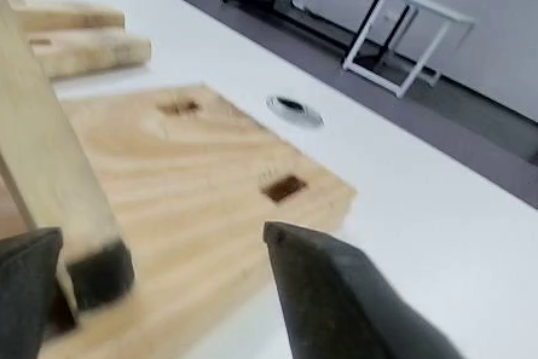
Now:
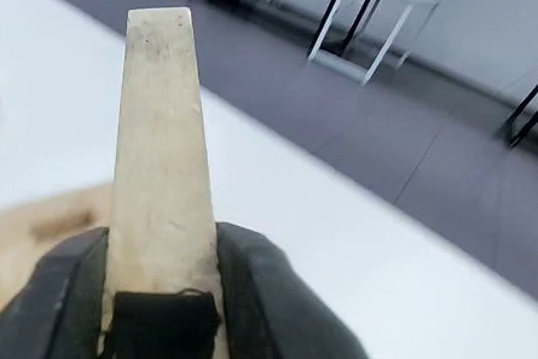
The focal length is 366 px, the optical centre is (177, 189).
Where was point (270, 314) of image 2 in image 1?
on the gripper
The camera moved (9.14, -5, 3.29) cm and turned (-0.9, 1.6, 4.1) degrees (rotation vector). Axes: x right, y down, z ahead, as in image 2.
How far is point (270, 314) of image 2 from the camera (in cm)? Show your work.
Match in image 1: it moves with the camera, so can't triangulate
Depth ≈ 6.0 cm
